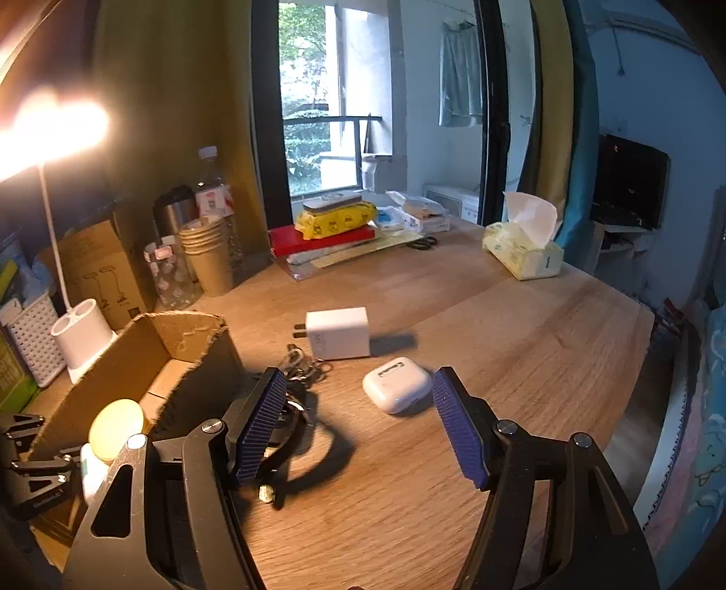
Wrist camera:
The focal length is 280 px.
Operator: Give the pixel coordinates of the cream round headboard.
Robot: I can't answer that: there isn't a cream round headboard in the photo.
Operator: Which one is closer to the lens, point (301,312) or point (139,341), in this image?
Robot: Point (139,341)
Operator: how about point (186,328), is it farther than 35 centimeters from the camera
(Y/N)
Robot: N
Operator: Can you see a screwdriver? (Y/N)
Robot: N
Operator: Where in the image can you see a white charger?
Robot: (338,332)
